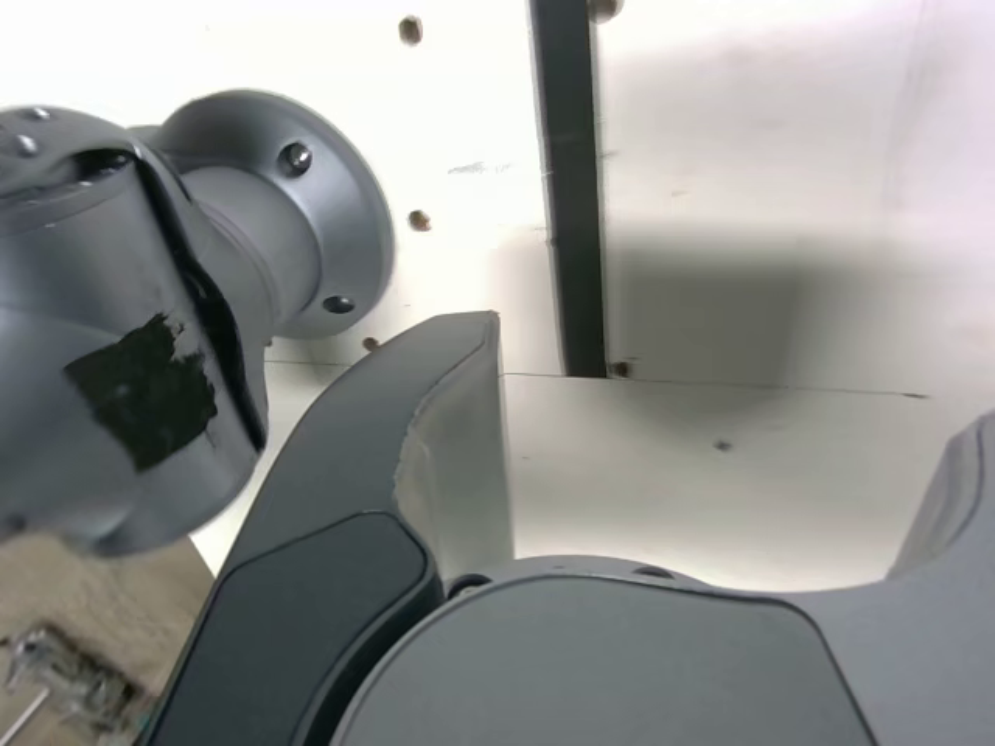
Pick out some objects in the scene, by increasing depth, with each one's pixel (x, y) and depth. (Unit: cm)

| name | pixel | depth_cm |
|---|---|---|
| metal mechanical part | [146, 274] | 15.9 |
| black strip | [212, 310] | 18.6 |
| black strip | [563, 58] | 19.5 |
| metal mechanical part | [87, 690] | 280.6 |

